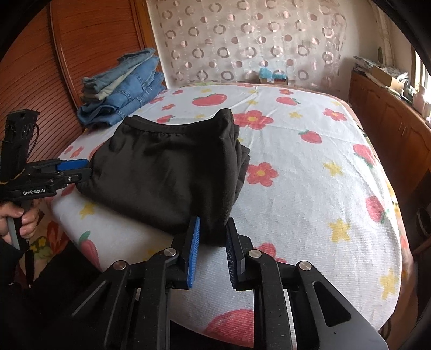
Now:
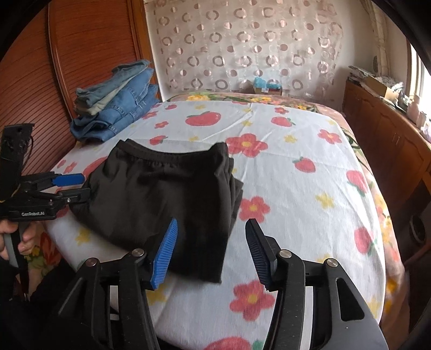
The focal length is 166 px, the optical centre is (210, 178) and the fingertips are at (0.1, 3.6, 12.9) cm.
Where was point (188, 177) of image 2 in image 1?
[193, 145]
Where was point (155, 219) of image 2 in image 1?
[160, 185]
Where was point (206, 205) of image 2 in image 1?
[212, 167]
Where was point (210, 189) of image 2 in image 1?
[215, 154]
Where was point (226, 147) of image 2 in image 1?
[231, 115]
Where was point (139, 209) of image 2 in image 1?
[144, 177]
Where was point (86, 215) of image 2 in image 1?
[91, 189]
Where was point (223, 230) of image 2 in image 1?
[230, 189]
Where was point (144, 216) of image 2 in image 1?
[149, 183]
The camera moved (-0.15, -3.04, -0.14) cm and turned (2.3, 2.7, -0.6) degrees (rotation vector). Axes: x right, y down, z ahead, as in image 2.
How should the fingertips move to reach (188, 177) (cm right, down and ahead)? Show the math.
Same point in image 1: (193, 145)
Lens distortion: small
Without the rotation = (193, 145) rotated by (-2.3, -2.7, 0.6) degrees = (186, 151)
Shift in y = 151 - 177 = -26 px
Pixels from centre = 151 - 178 = -27 px
Depth = (focal length * move down - pixels from centre * move ahead) / shift = (166 * (-3.04) - (-27) * (-0.14)) / (-26) = (-504.64 - 3.78) / (-26) = -508.42 / (-26) = 19.6 cm
Right of the camera = (x - centre x) * depth / focal length = (188 - 210) * 19.6 / 166 = -2.6 cm
Down from the camera = (y - centre y) * depth / focal length = (177 - 178) * 19.6 / 166 = -0.1 cm
Offset = (right, down, depth) - fingertips = (-2.6, -0.1, 19.6) - (0.1, 3.6, 12.9) = (-2.7, -3.7, 6.7) cm
Between the fingers? no
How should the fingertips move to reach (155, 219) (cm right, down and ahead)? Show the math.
Same point in image 1: (160, 185)
Lens distortion: too large to triangulate
Depth ~ 16.5 cm
Right of the camera ~ -5.9 cm
Down from the camera ~ 4.4 cm
Offset = (right, down, depth) - fingertips = (-5.9, 4.4, 16.5) - (0.1, 3.6, 12.9) = (-6.0, 0.8, 3.6) cm
Between the fingers? no
